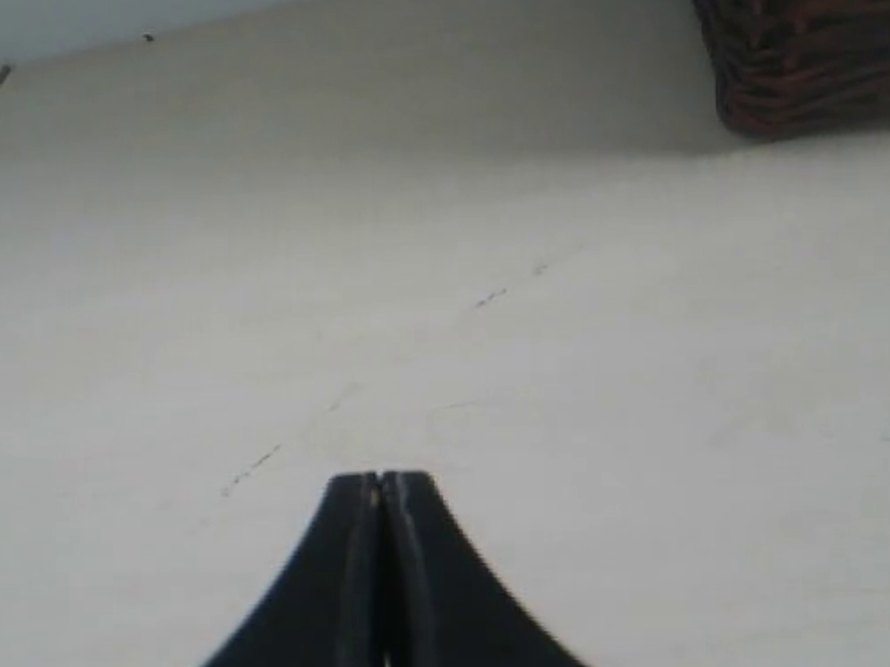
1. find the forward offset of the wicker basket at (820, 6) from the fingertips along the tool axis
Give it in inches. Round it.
Around 11 in
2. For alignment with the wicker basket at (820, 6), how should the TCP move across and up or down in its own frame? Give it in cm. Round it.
18 cm to the right / 6 cm up
